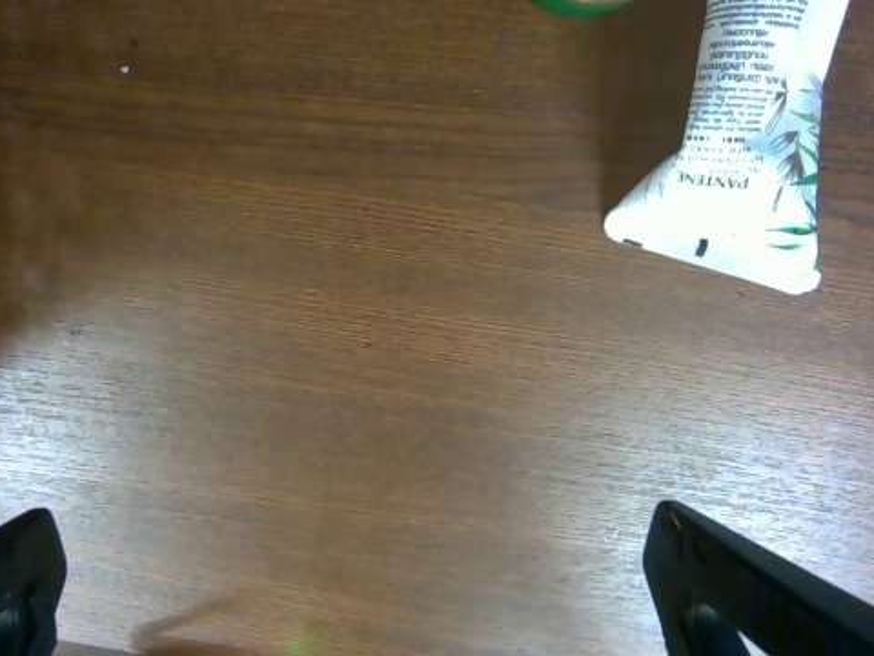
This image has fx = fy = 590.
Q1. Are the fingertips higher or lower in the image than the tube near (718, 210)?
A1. In the image, the fingertips appear lower than the tube near (718, 210).

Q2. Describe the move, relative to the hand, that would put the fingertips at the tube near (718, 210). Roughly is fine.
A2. 126 millimeters right, 19 millimeters up and 132 millimeters forward in the hand's frame.

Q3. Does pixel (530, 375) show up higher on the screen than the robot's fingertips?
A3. Yes.

